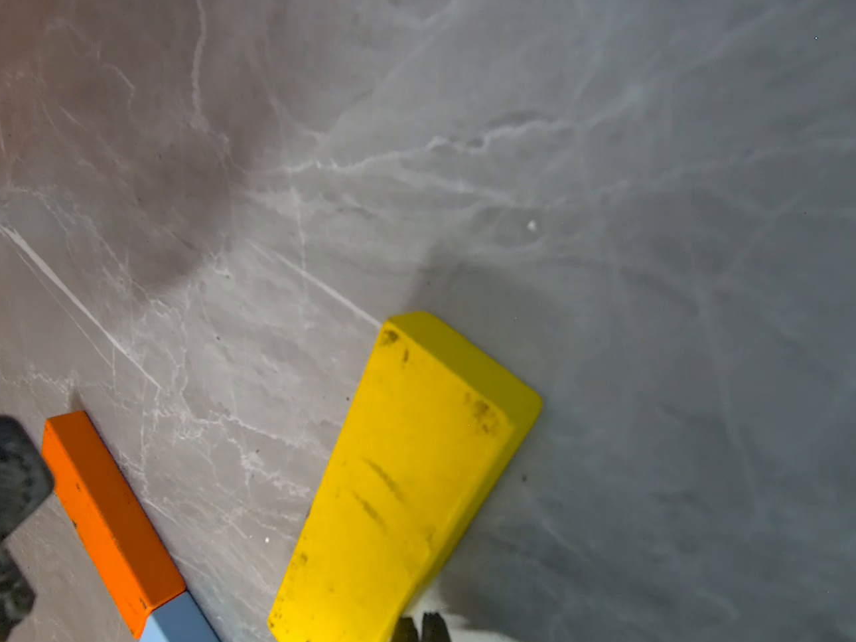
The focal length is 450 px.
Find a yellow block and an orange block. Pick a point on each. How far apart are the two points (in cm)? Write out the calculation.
Yellow block: pixel (442, 414), depth ≈ 7.5 cm
Orange block: pixel (141, 577), depth ≈ 16.7 cm
Offset in the image plane ≈ 12.5 cm
Depth offset = 16.7 - 7.5 = 9.2 cm
Straight-line distance = sqrt(offset in the image plane^2 + depth offset^2) = sqrt(12.5^2 + 9.2^2) = 15.5 cm
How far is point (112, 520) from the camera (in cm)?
17.3
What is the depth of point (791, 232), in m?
0.06
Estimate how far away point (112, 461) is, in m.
0.19
